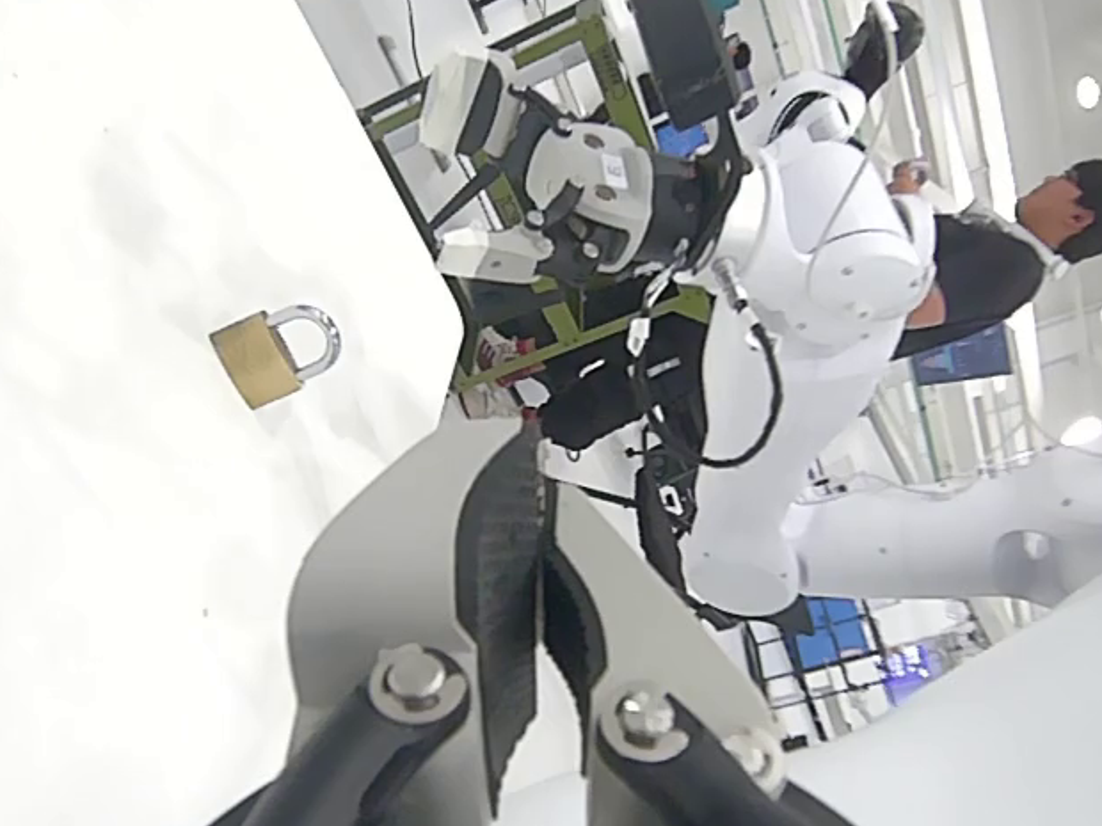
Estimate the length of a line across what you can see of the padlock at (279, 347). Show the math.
Physical size: about 4.4 cm
Edges: (264, 311), (298, 391)
Size in the image = sqrt((298 - 264)^2 + (391 - 311)^2) = 87 px
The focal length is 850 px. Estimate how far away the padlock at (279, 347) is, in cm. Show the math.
Depth = focal length * physical size / size in the image = 850 * 4.4 / 87 = 43.0 cm
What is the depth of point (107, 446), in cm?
34.4
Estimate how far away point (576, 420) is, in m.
2.53
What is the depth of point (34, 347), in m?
0.32
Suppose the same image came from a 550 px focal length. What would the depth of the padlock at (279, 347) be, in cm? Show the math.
Depth = focal length * physical size / size in the image = 550 * 4.4 / 87 = 27.8 cm
